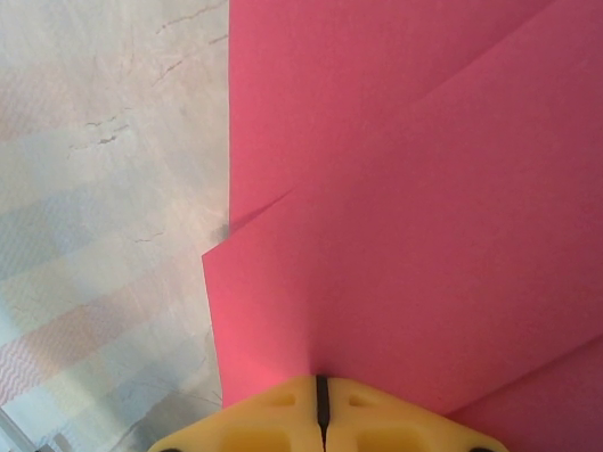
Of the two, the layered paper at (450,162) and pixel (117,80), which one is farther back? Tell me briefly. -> Pixel (117,80) is farther.
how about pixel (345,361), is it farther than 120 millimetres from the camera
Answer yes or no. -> no
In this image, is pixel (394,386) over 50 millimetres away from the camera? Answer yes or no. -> yes
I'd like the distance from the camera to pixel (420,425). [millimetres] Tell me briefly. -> Maybe 67 millimetres.
